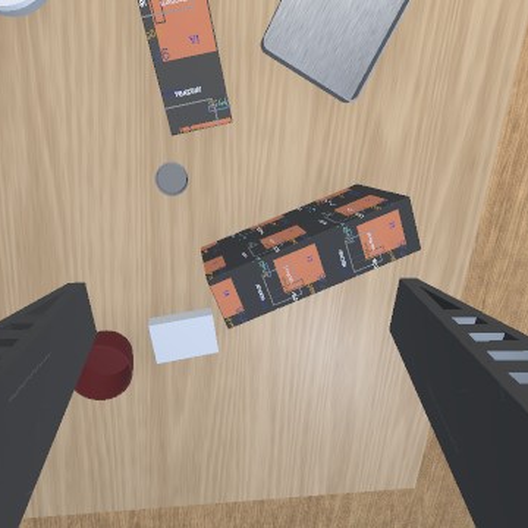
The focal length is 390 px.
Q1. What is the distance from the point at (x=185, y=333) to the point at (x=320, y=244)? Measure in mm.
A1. ~196 mm

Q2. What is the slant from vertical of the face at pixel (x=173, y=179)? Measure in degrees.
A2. ~90°

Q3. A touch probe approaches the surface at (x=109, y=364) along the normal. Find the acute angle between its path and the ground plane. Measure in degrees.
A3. ~90°

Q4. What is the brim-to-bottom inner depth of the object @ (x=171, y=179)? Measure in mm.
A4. ~15 mm

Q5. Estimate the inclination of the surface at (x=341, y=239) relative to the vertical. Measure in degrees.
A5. ~90°

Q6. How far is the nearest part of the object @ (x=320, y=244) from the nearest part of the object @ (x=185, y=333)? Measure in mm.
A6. ~26 mm

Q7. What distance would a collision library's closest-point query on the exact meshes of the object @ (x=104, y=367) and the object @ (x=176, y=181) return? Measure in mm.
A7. ~171 mm

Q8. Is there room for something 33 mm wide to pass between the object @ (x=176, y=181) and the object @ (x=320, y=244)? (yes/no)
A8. yes

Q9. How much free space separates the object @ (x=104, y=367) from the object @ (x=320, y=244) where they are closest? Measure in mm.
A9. ~120 mm

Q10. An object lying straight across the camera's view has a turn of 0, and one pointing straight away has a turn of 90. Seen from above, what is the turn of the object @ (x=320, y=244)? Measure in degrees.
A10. ~20°

